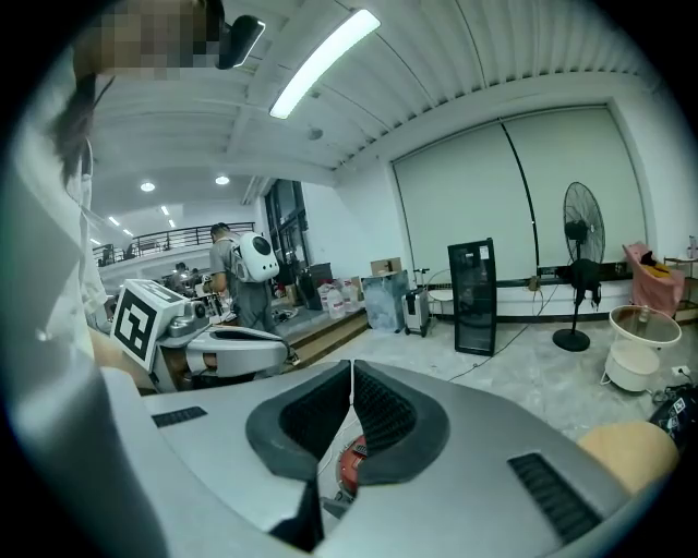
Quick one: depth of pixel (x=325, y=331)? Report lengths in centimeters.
238.0 centimeters.
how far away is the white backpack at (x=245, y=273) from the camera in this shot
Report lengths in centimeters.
111.8 centimeters.
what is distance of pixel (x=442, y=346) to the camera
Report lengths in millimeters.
1638 millimeters.
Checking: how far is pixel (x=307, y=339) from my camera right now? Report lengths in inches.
84.7 inches.
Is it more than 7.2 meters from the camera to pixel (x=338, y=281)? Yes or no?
No.
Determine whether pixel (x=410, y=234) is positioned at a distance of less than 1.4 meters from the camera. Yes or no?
No.
